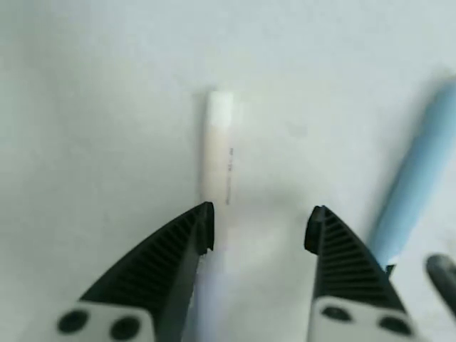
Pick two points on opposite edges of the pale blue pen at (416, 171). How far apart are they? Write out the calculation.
Physical size ≈ 1.7 cm
Edges: (401, 164), (437, 180)
Apparent size = √((437 − 401)² + (180 − 164)²) = 39 px
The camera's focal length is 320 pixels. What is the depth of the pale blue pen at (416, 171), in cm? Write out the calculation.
Depth = focal length × physical size ÷ apparent size = 320 × 1.7 ÷ 39 = 13.9 cm
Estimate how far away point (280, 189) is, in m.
0.152
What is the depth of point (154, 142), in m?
0.157
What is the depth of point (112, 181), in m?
0.165
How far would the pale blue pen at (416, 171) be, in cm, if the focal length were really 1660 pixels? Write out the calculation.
Depth = focal length × physical size ÷ apparent size = 1660 × 1.7 ÷ 39 = 72.4 cm
